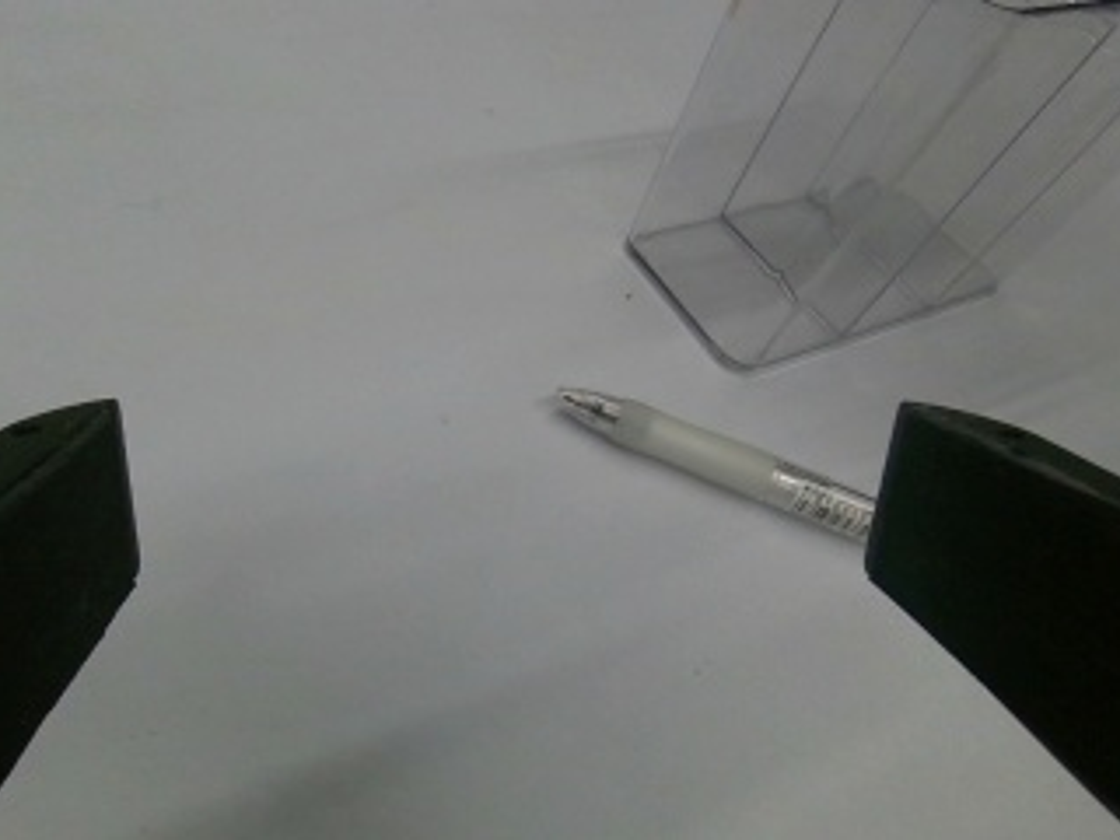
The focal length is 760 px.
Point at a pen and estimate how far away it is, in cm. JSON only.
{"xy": [715, 467], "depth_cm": 18.7}
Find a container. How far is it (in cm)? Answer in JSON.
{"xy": [845, 194], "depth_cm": 17.0}
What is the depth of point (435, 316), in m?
0.208
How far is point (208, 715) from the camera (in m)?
0.138
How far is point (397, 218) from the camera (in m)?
0.230
